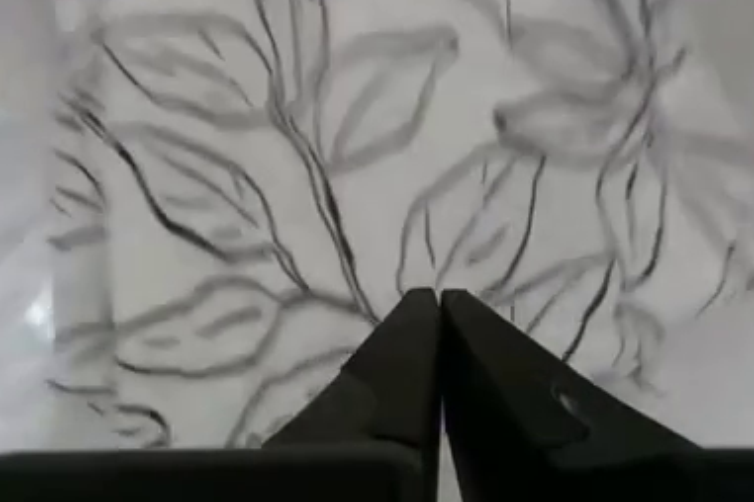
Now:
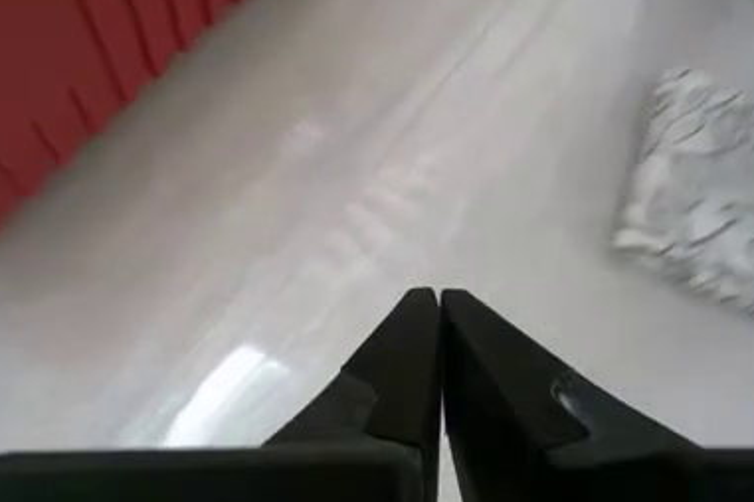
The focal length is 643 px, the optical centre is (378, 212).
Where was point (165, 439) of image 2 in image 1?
out of view
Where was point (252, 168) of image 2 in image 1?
out of view
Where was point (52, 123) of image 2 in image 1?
out of view
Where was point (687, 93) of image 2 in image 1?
out of view
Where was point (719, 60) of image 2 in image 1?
out of view
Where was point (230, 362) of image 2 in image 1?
out of view
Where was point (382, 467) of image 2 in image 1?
on the gripper
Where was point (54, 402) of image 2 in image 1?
out of view
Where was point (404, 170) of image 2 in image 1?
out of view
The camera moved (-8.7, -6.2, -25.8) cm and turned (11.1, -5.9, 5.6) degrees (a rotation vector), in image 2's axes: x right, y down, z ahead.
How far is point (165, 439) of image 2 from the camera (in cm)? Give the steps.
Same point in image 1: out of view, so can't triangulate
Depth ≈ 40.9 cm
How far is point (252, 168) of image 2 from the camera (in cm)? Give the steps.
Same point in image 1: out of view, so can't triangulate
Depth ≈ 50.5 cm
